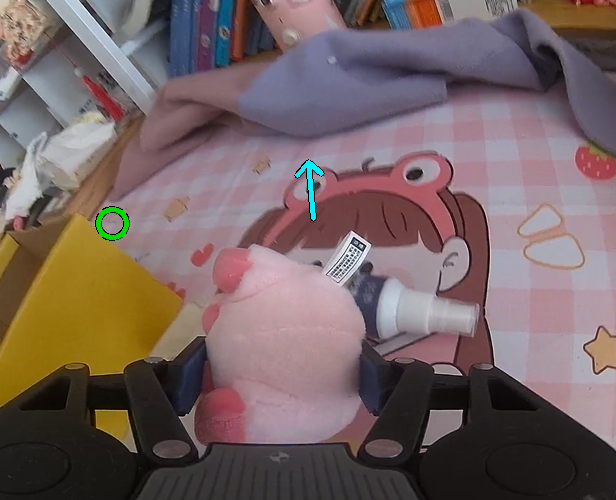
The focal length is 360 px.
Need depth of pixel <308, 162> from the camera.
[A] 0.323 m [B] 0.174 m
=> A
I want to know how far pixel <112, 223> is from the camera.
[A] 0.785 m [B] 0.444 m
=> B
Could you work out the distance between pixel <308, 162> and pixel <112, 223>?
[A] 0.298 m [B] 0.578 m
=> A
